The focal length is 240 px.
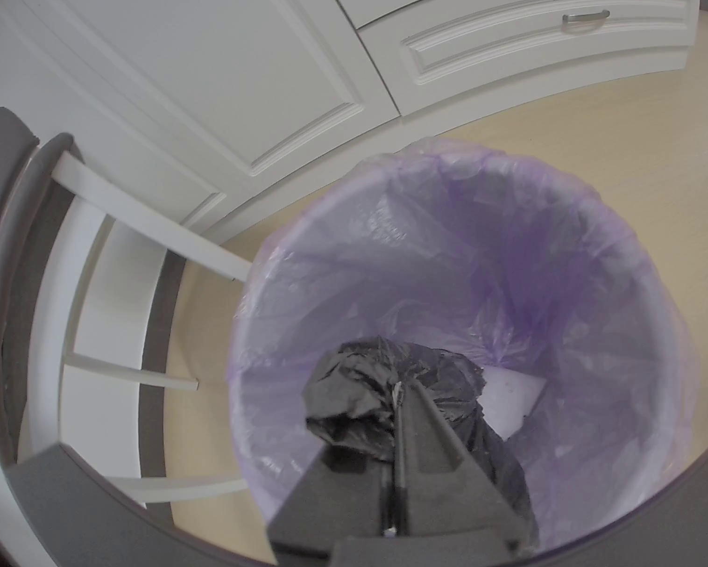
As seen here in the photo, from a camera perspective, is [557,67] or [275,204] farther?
[275,204]

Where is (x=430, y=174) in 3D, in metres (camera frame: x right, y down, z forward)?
(0.041, -0.060, 0.119)

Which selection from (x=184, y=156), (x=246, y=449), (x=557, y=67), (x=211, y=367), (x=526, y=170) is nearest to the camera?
(x=526, y=170)

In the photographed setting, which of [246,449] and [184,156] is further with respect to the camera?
[184,156]

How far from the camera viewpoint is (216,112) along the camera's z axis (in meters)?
0.360

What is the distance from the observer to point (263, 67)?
0.295 m

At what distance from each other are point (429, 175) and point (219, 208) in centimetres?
65.6

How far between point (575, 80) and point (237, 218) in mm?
908

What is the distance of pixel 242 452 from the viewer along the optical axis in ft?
0.421

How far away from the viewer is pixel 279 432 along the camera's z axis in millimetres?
144

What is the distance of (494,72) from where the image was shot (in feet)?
0.934

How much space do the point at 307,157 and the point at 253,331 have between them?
1.431ft

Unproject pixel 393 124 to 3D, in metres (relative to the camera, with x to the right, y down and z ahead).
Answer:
(0.073, -0.312, 0.412)

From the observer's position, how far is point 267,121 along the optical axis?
0.393 meters

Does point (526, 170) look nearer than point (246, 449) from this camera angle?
Yes

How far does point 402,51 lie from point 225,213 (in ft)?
1.910

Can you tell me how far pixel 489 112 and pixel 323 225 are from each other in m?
0.475

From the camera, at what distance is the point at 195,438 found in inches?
22.28

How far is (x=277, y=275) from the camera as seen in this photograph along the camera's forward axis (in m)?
0.167

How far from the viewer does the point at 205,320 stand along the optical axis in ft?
2.262

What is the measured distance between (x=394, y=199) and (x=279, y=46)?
36.5cm

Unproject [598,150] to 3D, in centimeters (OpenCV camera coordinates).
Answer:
(40.5, -21.3, 24.0)

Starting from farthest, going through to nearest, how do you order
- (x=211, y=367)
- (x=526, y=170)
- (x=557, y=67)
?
(x=211, y=367) → (x=557, y=67) → (x=526, y=170)
